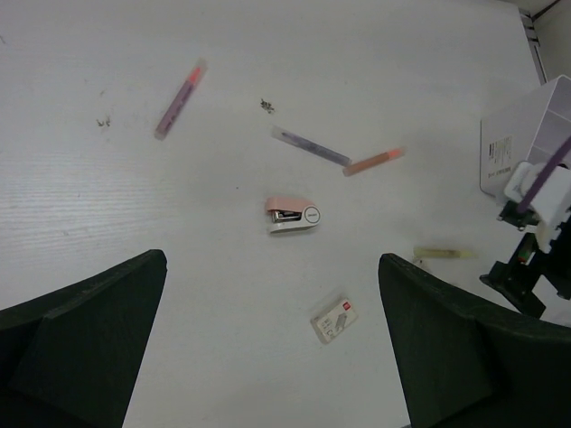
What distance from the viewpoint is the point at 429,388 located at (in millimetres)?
97

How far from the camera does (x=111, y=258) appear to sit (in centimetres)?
36.3

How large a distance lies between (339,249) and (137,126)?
0.29 meters

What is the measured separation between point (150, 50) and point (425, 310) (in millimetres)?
448

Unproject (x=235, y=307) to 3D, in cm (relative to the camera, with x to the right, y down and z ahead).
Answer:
(-5.7, 10.6, 39.8)

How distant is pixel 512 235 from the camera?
23.39 inches

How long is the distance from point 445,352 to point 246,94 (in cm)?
43.2

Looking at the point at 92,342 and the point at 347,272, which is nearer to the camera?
the point at 92,342

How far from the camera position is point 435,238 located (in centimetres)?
53.0

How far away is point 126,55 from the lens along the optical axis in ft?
1.36

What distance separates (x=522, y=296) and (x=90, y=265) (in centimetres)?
43.4

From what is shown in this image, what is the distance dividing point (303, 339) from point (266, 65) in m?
0.36

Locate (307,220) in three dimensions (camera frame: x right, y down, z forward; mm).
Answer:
(27, 8, 428)

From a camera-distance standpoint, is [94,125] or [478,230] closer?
[94,125]

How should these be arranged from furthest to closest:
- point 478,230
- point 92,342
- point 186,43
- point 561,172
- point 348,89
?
point 478,230
point 348,89
point 186,43
point 561,172
point 92,342

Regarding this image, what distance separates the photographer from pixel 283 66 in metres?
0.49

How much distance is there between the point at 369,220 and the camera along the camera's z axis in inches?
19.36

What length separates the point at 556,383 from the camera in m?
0.05

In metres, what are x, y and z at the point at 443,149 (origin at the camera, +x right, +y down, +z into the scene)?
(0.257, -0.105, 0.576)

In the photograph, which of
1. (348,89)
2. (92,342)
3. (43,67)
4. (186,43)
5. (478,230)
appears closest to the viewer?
(92,342)

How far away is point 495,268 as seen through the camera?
346 millimetres

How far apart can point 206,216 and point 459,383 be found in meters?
0.36

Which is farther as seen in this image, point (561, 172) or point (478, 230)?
point (478, 230)
